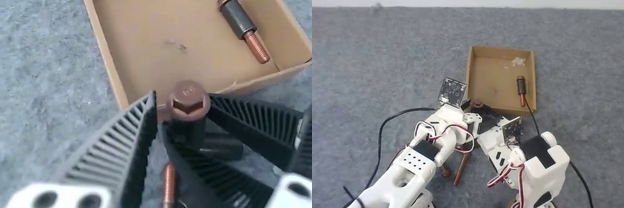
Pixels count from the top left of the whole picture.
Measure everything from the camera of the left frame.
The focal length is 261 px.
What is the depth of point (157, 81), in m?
0.21
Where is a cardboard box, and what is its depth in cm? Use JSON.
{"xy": [105, 46], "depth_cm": 17.3}
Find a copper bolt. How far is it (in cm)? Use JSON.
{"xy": [188, 101], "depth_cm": 11.8}
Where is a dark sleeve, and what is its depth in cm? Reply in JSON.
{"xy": [217, 144], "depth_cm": 18.8}
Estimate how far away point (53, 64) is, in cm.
21.1
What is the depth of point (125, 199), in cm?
7.4
